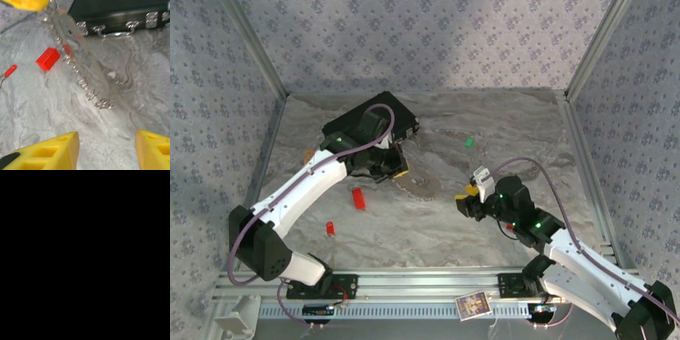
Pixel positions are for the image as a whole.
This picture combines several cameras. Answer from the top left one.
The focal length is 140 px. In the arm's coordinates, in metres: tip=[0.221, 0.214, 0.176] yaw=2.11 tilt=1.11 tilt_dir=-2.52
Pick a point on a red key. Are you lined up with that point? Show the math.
Red key: pixel (8, 72)
Going straight down, the gripper lands at: (125, 168)
Gap right in the image ≈ -0.316 m
Gap up in the image ≈ 0.251 m
Image right, in the arm's axes = (cos(yaw), sin(yaw)) = (cos(2.11), sin(2.11)) = (-0.513, 0.858)
Image up, in the arm's axes = (-sin(yaw), cos(yaw)) = (-0.858, -0.513)
Move = gap right * image right + gap up * image up = -0.316 * (-0.513, 0.858) + 0.251 * (-0.858, -0.513) = (-0.053, -0.400) m
Target = tip + move = (0.221, 0.214) + (-0.053, -0.400) = (0.168, -0.186) m
Length of the move = sqrt((-0.053)^2 + (-0.400)^2) = 0.403 m
Lined up (within 0.02 m)? 0.403 >= 0.02, so no
